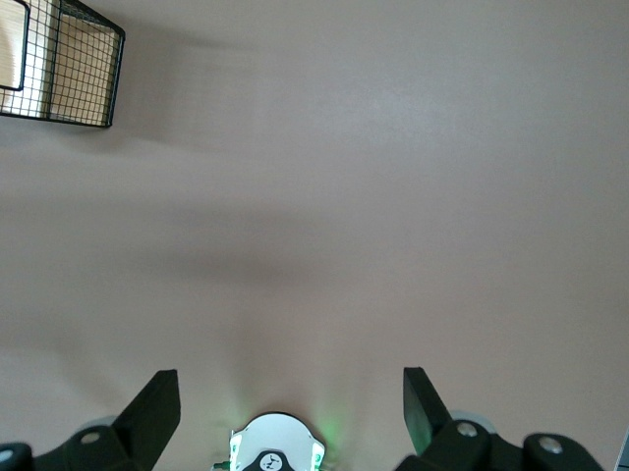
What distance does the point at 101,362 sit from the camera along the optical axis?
2.430 ft

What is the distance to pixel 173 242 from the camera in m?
0.680

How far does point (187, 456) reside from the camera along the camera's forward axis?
2.556 feet

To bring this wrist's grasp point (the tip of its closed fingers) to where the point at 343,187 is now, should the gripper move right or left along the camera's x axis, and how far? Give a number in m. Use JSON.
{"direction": "right", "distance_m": 0.056}

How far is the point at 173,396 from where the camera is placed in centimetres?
14.5

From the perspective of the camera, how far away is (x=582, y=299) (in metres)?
0.665

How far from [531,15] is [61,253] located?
0.887m

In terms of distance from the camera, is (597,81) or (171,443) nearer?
(597,81)

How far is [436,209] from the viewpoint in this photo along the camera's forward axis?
0.644 metres

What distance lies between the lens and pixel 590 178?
62.0 centimetres

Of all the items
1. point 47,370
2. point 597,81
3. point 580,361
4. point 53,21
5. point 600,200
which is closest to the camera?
point 53,21

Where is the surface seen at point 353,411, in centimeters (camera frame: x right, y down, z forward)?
(7.1, 34.0, 73.6)

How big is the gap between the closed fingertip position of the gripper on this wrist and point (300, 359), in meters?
0.581

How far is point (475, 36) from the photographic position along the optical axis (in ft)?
1.915

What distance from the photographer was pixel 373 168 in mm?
634

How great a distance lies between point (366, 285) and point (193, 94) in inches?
17.20

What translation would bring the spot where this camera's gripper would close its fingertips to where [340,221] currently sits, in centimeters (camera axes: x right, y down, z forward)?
(5.1, -8.7, 49.3)

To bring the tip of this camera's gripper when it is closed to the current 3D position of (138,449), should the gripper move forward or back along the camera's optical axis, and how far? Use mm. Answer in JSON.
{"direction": "back", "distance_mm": 48}

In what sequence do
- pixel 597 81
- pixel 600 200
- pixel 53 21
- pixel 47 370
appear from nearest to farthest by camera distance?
1. pixel 53 21
2. pixel 597 81
3. pixel 600 200
4. pixel 47 370

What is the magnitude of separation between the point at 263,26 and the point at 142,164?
306 mm

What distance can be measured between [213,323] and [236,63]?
0.458m

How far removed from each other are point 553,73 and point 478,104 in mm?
122

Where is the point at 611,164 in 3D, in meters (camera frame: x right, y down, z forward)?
(0.480, -0.119, 0.614)

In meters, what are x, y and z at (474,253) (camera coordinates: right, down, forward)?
(0.272, 0.029, 0.657)

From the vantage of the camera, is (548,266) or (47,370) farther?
(47,370)

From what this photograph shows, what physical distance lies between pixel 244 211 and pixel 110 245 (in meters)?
0.257
